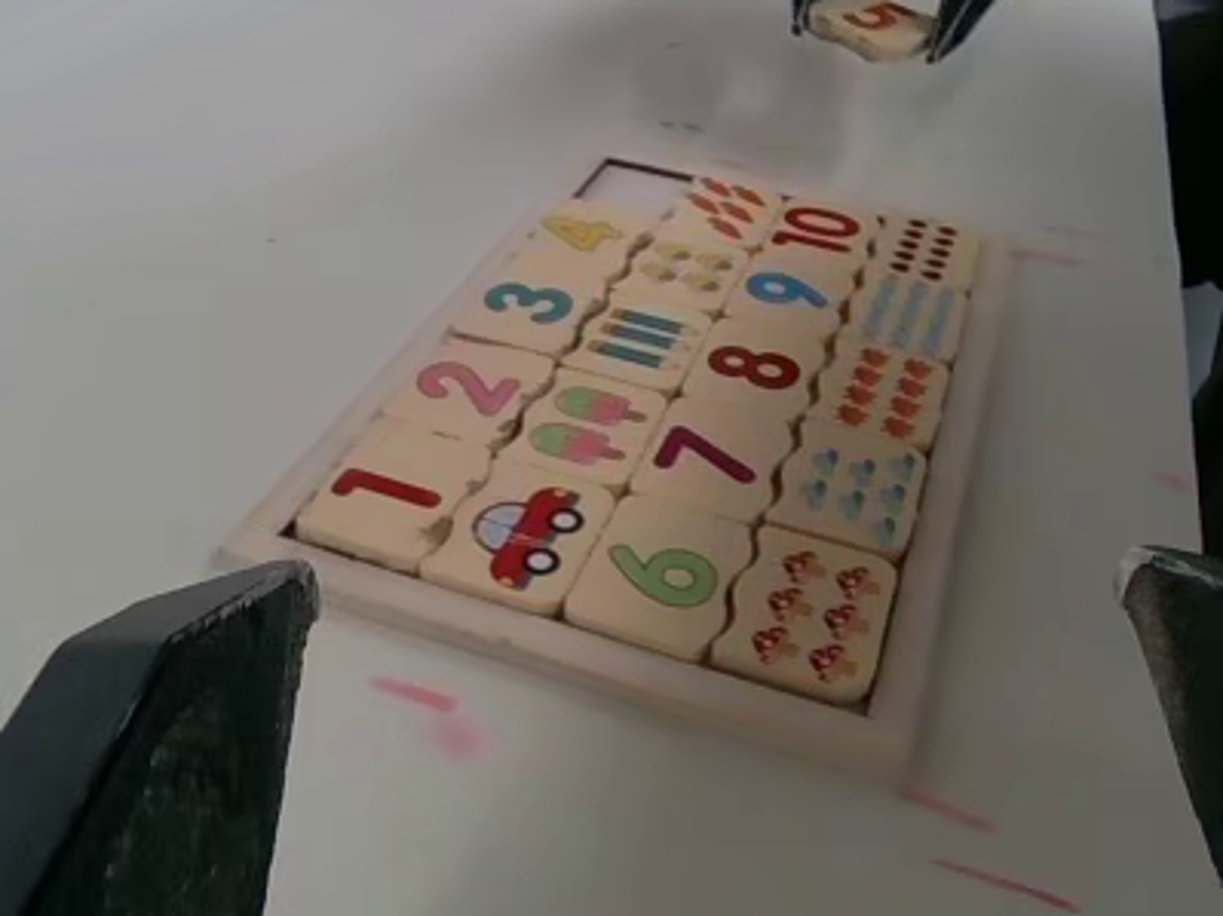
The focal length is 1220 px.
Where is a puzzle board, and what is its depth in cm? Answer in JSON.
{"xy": [660, 470], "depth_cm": 25.2}
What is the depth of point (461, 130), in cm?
38.0
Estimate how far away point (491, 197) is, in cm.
34.6
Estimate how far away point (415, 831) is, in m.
0.19
